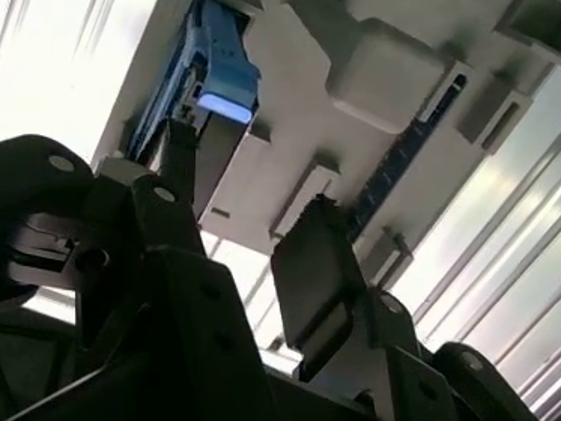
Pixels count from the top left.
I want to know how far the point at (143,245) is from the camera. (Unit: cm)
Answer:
About 10 cm.
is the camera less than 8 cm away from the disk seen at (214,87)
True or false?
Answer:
False.
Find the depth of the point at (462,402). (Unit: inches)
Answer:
About 4 in.
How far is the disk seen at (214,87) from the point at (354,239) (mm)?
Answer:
About 203 mm.
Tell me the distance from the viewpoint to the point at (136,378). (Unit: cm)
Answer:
About 8 cm.
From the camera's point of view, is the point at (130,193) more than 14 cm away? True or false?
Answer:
False.
